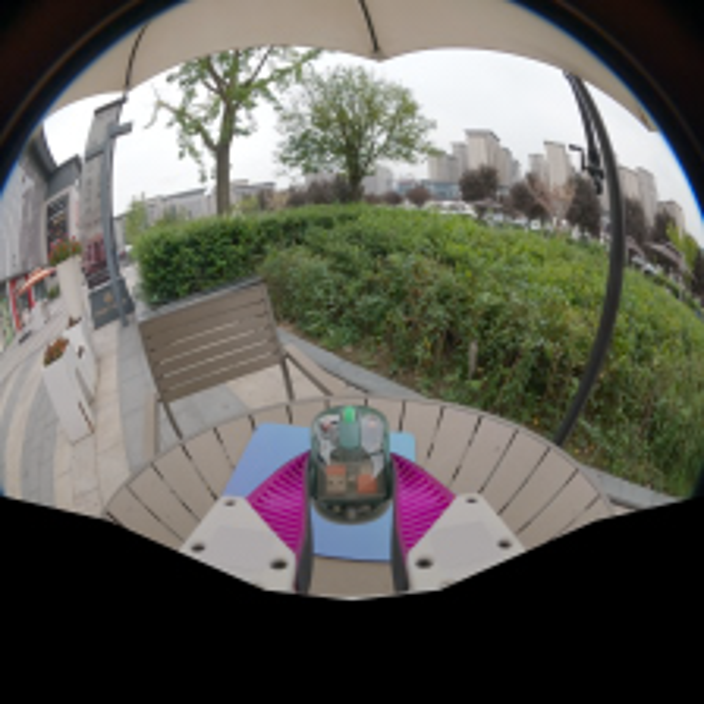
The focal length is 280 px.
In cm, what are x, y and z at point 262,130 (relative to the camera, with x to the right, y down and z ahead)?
(-174.9, -428.8, 379.1)

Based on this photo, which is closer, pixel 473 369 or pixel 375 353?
pixel 473 369

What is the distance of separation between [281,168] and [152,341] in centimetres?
530.1

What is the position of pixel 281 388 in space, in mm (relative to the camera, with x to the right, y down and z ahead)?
(-487, 254, 1835)

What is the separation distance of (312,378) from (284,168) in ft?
17.817

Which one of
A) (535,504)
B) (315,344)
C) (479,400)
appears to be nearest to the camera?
(535,504)

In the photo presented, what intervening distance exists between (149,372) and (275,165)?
4643 millimetres

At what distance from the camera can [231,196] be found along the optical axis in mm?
3904

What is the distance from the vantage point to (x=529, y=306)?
1.234 meters

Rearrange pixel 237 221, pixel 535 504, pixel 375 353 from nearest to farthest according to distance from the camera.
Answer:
pixel 535 504 < pixel 375 353 < pixel 237 221

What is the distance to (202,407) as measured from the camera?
1.642 meters

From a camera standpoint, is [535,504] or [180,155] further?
[180,155]

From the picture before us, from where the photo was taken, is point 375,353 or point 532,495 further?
point 375,353

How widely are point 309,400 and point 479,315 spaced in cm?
133.8

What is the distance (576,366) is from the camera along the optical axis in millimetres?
1051

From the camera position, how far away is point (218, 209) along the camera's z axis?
12.544 ft

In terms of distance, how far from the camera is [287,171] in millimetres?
4577

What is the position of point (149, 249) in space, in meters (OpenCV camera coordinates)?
(-2.226, -1.109, 2.230)

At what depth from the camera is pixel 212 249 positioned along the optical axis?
2.771m

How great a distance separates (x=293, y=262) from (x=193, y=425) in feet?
5.438

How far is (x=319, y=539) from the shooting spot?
0.267m

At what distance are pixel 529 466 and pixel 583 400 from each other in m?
0.479

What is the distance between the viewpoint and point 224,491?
32.2 cm
